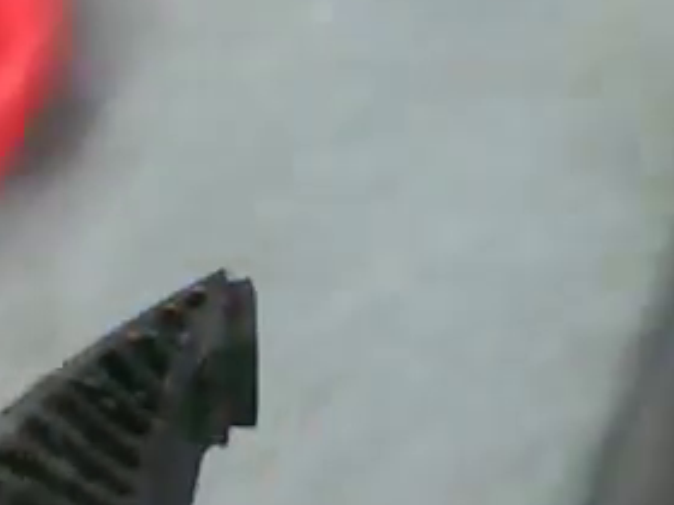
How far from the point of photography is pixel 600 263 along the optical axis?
0.869ft

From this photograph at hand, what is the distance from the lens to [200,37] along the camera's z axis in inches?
9.60

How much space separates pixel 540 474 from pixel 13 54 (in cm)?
16.2

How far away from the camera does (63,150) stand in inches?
9.76

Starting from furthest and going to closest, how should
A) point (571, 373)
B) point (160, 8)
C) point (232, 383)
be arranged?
point (571, 373) → point (160, 8) → point (232, 383)

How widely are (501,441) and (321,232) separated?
0.070 m

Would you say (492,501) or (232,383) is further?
(492,501)

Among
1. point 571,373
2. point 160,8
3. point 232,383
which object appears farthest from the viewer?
point 571,373

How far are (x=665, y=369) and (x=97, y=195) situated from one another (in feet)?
0.454

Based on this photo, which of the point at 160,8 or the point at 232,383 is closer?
the point at 232,383

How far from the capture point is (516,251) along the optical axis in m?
0.262

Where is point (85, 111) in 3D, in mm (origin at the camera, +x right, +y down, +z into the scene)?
(-57, -32, 246)

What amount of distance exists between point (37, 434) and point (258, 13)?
15.6 cm

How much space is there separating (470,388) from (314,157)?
6.9 centimetres

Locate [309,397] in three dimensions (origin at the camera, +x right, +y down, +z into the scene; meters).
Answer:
(-0.007, 0.035, 0.268)

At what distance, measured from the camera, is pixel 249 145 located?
25.1 cm

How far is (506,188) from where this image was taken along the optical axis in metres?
0.258

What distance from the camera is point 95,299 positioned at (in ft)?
0.845

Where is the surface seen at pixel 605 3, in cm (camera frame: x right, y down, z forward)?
(6.2, -5.7, 24.9)

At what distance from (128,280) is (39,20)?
0.209ft

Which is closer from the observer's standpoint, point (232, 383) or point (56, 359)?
point (232, 383)

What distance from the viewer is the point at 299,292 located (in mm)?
261

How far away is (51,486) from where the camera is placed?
0.322 ft
